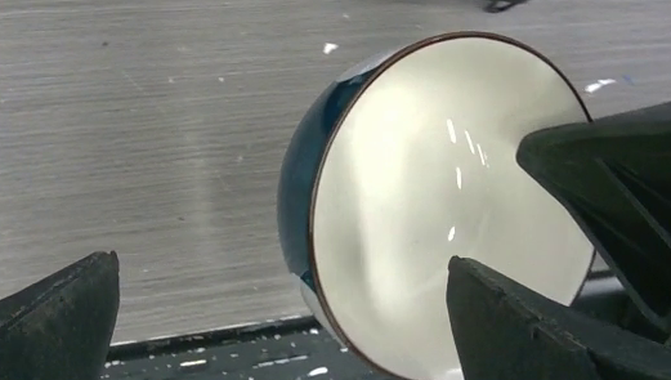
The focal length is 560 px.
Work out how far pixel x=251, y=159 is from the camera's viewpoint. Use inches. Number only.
15.3
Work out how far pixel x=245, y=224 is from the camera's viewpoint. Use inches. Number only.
15.2
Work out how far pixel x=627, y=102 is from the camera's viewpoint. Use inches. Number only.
19.2
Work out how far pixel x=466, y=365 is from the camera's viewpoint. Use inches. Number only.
5.3
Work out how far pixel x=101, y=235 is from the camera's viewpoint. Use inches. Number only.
14.1
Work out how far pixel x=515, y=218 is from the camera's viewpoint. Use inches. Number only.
8.5
